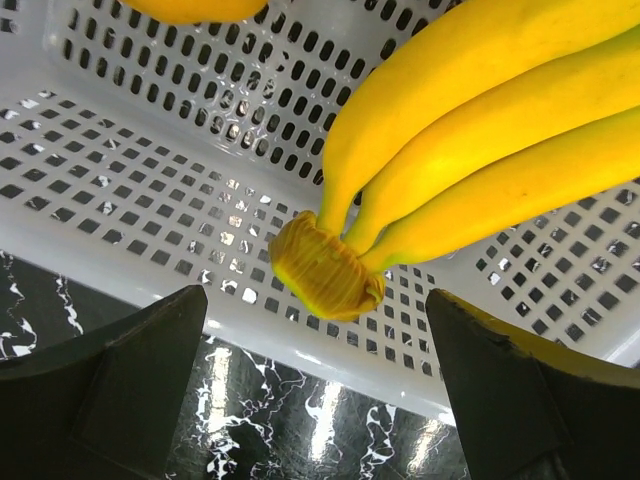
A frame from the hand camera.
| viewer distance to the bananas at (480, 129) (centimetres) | 16.2 |
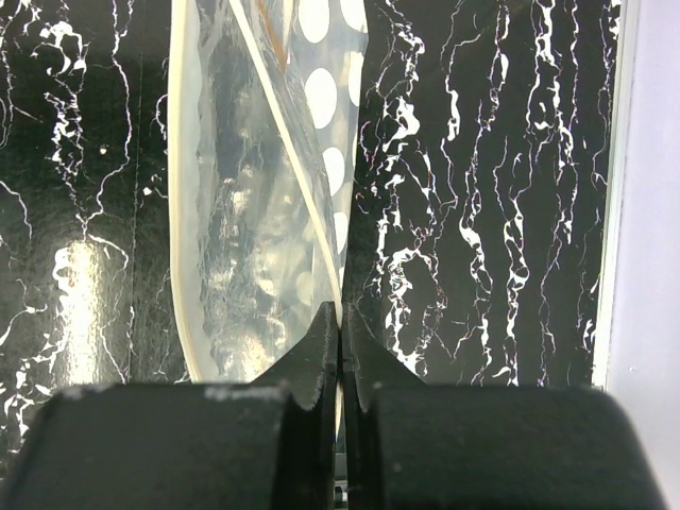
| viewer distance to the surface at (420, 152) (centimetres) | 43.1 |
